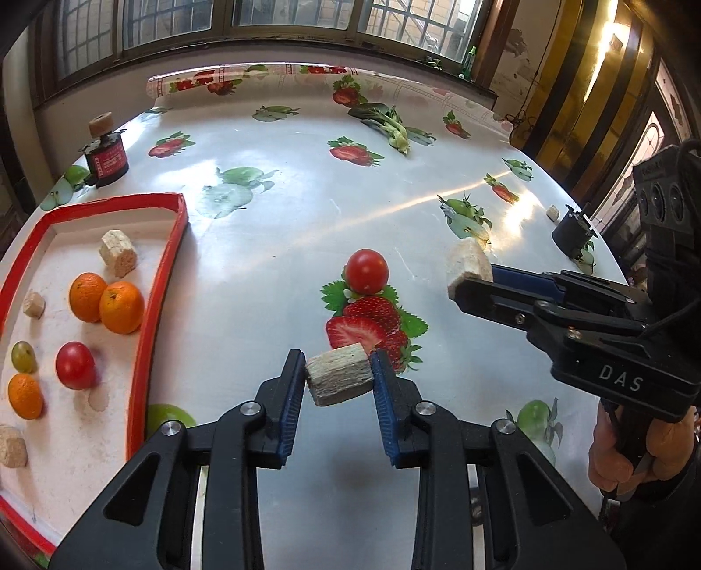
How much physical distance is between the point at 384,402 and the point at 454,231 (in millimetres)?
237

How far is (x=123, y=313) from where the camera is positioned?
0.434ft

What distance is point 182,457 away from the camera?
0.186 feet

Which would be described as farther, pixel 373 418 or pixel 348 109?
pixel 348 109

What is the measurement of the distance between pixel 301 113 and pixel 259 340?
42.9 centimetres

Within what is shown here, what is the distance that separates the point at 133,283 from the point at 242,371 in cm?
11.7

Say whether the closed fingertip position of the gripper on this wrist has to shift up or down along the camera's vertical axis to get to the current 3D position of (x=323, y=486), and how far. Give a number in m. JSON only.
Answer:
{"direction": "down", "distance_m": 0.076}

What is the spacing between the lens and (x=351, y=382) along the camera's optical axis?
0.109 m

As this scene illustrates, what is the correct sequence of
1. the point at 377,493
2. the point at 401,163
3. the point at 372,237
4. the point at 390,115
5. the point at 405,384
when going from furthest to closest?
the point at 390,115 > the point at 401,163 > the point at 372,237 > the point at 377,493 > the point at 405,384

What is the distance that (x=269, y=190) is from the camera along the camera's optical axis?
259 mm

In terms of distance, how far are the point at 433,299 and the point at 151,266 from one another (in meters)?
0.232

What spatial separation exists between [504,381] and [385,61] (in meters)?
1.323

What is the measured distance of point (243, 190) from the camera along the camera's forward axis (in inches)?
9.95

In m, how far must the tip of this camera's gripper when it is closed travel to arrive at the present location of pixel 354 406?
0.044

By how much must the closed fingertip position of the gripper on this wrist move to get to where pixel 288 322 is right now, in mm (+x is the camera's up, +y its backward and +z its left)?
(11, -48, 32)

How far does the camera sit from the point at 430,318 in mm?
199

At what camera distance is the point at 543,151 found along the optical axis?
38.44 inches

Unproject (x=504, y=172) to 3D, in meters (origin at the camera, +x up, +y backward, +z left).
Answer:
(0.235, -0.441, -0.345)

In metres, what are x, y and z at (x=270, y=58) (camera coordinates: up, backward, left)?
(1.045, -0.878, 0.301)

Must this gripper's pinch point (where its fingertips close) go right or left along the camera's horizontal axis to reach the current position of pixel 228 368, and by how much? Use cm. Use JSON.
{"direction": "left", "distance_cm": 6.7}

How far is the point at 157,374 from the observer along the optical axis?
0.453 feet

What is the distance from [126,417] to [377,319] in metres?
0.187

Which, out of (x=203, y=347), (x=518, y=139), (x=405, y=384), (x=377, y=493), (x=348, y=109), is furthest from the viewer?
(x=518, y=139)

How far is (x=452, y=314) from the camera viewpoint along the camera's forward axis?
0.206 meters

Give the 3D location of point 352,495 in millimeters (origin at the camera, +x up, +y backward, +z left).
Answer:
(-117, -119, -9)

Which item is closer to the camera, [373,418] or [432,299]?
[373,418]

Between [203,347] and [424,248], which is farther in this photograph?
[424,248]
